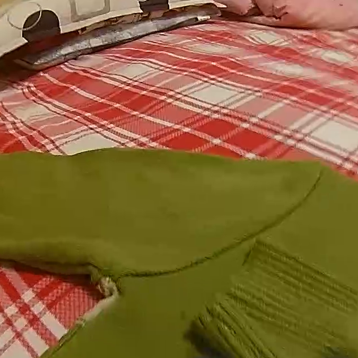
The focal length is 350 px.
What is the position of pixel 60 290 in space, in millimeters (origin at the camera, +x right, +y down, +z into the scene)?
(-71, 59, 187)

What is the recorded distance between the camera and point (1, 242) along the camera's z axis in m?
0.209

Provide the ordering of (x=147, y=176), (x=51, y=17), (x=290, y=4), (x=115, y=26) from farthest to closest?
(x=290, y=4)
(x=115, y=26)
(x=51, y=17)
(x=147, y=176)

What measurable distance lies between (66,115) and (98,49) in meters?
0.348

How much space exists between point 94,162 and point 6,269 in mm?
114

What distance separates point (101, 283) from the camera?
16.9cm

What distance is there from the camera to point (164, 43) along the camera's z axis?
2.100ft

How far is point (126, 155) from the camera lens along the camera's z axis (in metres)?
0.286

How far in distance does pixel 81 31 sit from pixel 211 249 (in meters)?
0.607

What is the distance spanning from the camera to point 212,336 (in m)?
0.140

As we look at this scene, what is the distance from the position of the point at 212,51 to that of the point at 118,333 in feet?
1.722

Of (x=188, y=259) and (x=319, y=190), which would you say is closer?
(x=188, y=259)

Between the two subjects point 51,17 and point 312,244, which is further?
point 51,17

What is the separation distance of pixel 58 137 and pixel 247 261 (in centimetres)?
25.1

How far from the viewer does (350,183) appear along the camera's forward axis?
0.237 metres

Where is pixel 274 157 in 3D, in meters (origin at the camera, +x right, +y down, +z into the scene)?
(0.079, -0.019, 0.286)

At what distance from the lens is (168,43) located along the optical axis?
64.1 centimetres

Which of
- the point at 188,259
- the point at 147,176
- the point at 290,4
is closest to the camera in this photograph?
the point at 188,259

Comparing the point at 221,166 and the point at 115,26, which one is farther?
the point at 115,26

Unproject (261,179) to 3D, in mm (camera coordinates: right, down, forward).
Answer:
(59, 0, 248)

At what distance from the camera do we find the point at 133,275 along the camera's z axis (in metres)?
0.170

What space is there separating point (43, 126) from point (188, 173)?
21.0 cm

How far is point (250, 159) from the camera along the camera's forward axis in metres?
0.287
